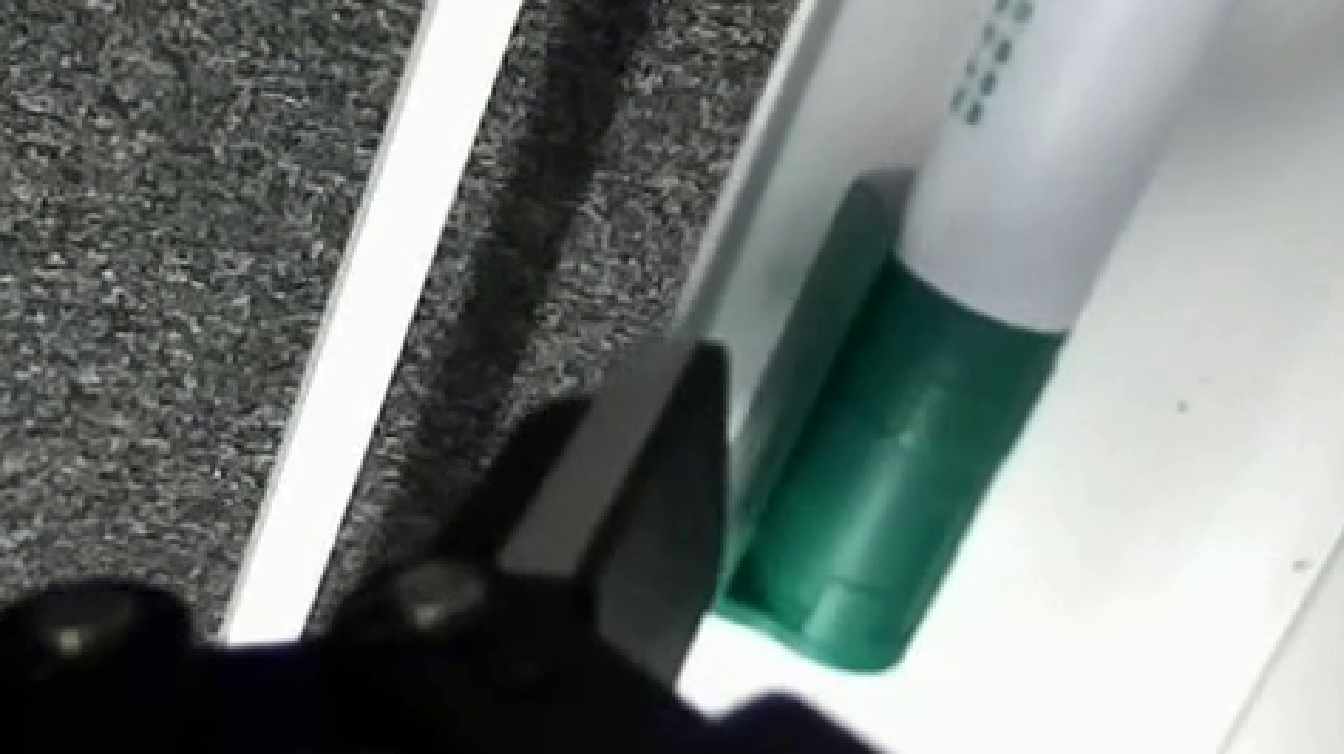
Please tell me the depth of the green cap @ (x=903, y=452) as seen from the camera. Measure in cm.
15.7cm.
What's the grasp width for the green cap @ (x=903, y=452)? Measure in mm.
16mm.
